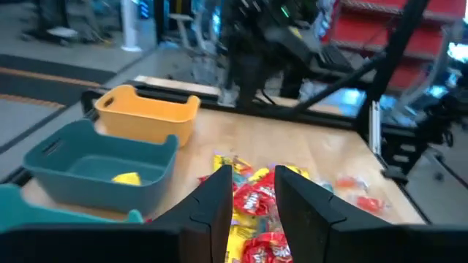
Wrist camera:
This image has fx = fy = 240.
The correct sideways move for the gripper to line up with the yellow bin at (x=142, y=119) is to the left.
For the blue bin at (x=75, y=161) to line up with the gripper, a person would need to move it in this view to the right.
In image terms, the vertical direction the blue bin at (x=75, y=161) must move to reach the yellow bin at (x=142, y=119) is up.
